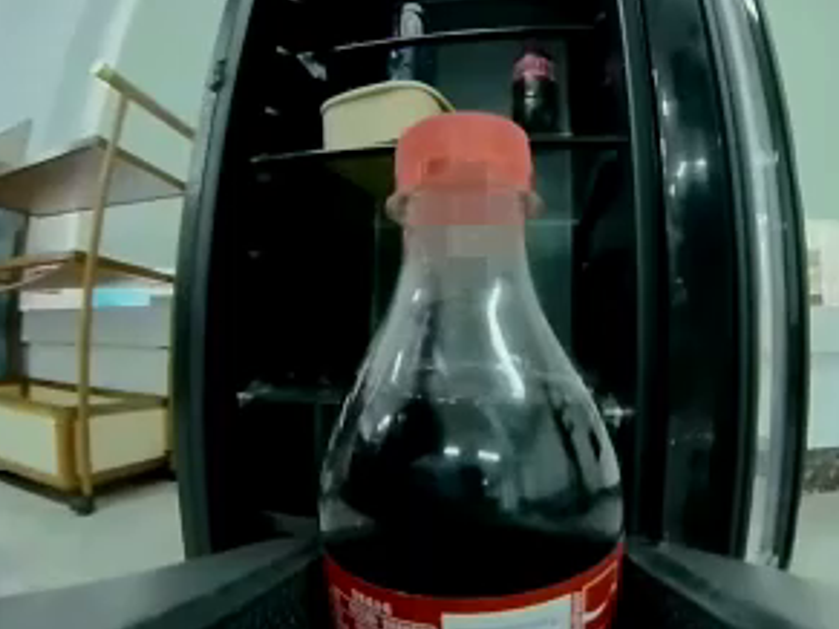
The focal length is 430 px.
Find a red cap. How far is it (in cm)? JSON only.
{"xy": [456, 151], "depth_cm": 7.2}
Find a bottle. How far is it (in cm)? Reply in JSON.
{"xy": [468, 489], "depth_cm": 6.0}
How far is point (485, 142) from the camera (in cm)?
7.3
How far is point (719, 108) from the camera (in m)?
0.21
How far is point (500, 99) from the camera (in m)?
0.61
